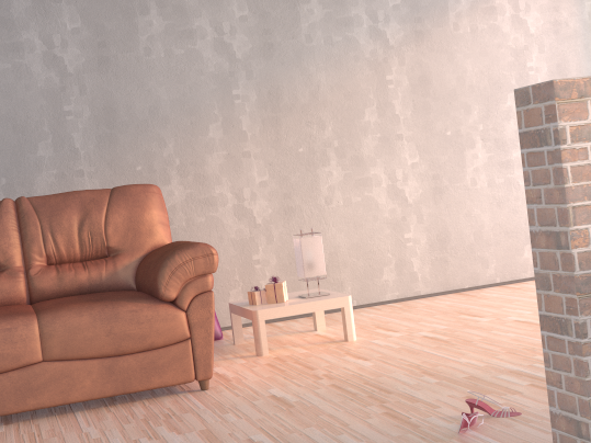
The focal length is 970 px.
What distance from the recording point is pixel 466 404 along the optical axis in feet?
11.6

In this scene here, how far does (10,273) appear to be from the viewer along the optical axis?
183 inches

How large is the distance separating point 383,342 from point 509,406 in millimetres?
1583

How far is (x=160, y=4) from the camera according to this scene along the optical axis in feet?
19.6

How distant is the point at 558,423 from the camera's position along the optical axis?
2804mm

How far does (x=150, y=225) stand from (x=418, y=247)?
2222 mm

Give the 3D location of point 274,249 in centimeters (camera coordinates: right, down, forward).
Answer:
(-13, 18, 619)

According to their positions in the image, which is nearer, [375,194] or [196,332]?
[196,332]

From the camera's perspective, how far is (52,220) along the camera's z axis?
4780mm

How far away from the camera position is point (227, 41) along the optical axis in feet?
20.0

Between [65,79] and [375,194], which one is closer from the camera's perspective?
[65,79]

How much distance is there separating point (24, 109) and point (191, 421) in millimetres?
2723

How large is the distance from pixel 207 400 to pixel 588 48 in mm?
4199

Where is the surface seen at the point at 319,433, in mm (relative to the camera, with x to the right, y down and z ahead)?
(82, 731, 3352)

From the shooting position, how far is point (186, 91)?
6.01 m

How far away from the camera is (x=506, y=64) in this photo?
22.0 ft

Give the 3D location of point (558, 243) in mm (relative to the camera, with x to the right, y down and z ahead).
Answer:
(718, 62, 2688)

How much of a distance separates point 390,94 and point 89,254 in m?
2.52

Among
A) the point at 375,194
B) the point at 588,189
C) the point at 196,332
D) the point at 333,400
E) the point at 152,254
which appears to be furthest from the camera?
the point at 375,194

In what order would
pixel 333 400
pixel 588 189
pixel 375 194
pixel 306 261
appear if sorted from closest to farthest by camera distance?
pixel 588 189
pixel 333 400
pixel 306 261
pixel 375 194

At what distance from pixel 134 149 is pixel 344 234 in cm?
147

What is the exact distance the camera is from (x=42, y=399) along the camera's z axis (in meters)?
4.06

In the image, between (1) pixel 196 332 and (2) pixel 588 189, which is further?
(1) pixel 196 332
